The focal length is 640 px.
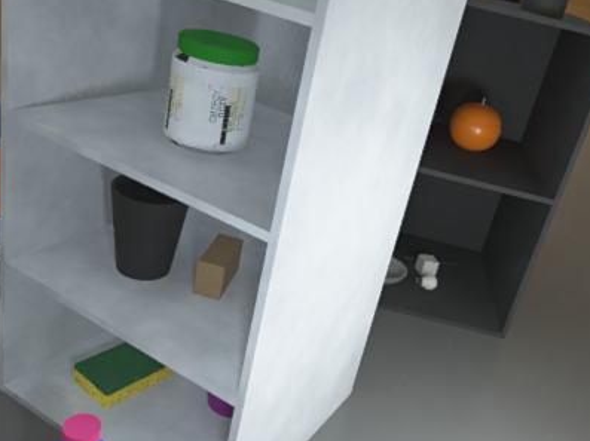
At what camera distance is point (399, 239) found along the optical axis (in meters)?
1.260

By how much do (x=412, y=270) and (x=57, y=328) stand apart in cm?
62.7

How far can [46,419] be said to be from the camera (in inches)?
27.11

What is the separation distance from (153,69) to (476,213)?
0.757 m

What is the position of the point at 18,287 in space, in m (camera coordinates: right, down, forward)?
(-0.284, 0.069, 0.678)

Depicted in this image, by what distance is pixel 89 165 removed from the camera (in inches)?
27.42

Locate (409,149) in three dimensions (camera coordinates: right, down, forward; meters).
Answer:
(0.116, -0.072, 0.644)

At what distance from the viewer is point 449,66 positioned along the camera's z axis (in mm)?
1153

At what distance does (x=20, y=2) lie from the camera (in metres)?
0.554

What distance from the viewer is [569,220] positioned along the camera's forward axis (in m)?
1.588

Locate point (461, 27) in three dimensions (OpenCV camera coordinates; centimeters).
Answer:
(29.5, -34.2, 112.4)

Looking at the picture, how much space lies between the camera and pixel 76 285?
636mm

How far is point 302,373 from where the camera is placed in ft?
2.054

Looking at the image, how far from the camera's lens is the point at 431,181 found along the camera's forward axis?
1.244 metres

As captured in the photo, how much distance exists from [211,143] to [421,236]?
79.6cm
